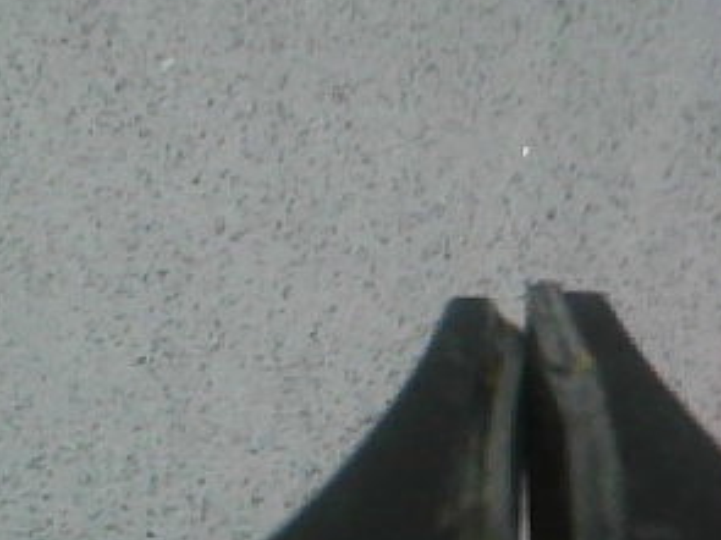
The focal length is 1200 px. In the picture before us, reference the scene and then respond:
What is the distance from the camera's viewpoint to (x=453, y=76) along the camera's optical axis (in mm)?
425

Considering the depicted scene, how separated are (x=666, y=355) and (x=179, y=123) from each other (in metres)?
0.178

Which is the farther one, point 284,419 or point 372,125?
point 372,125

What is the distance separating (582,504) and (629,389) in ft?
0.045

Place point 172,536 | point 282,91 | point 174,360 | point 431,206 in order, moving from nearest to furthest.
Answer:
1. point 172,536
2. point 174,360
3. point 431,206
4. point 282,91

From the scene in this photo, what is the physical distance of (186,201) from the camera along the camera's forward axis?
395 millimetres

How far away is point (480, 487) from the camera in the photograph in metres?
0.085

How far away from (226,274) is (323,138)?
0.201 feet

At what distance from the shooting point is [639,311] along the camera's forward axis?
370 millimetres

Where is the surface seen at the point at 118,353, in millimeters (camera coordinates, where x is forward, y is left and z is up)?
(365, 68, -23)

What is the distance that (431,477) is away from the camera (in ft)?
0.283

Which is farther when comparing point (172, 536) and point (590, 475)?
point (172, 536)

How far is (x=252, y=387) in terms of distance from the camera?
1.175ft

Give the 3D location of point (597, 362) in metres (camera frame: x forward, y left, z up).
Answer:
(0.102, -0.020, -0.008)

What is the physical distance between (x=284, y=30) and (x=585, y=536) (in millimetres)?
370

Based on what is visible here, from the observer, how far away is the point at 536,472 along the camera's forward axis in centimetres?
11.1

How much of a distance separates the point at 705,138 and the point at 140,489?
0.706 feet

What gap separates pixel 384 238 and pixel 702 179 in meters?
0.111

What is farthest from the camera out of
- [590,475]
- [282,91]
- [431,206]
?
[282,91]

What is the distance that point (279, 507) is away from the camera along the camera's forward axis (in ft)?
1.110

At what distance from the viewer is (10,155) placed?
405 mm

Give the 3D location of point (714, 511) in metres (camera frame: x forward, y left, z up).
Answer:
(0.078, -0.023, -0.016)

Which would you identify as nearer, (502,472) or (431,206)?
(502,472)
